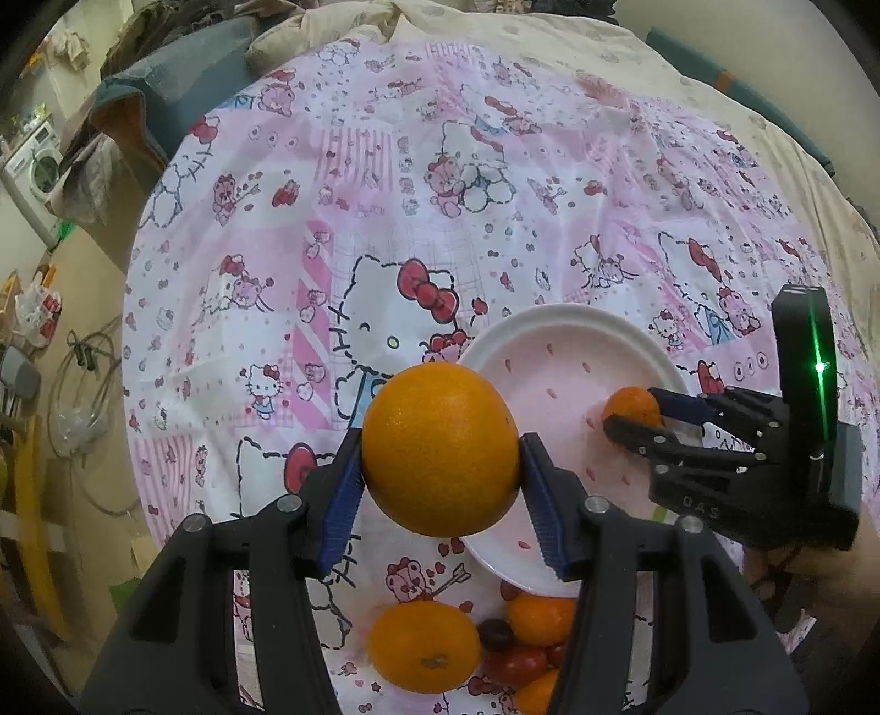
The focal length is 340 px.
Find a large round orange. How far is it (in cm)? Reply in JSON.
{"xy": [438, 440], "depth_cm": 9.4}
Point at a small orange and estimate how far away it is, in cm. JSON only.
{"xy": [423, 641], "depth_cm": 12.3}
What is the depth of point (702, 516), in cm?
10.4
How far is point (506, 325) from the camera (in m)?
0.23
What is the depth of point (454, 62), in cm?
39.3
